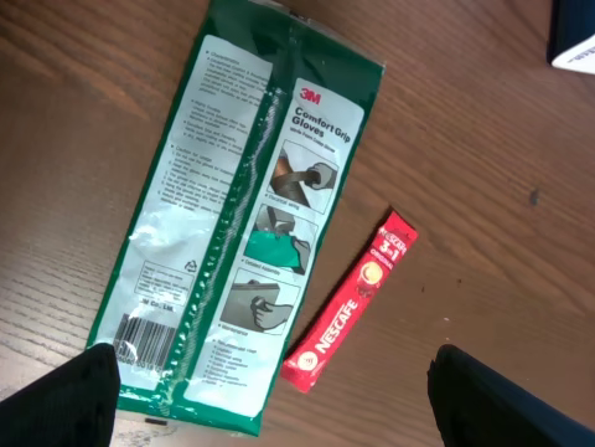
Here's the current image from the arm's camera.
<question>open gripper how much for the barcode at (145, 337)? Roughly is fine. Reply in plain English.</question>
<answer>To grasp the barcode at (145, 337), the gripper must open about 3 centimeters.</answer>
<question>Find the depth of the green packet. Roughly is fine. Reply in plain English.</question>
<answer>The estimated depth of the green packet from the camera is 28 centimeters.</answer>
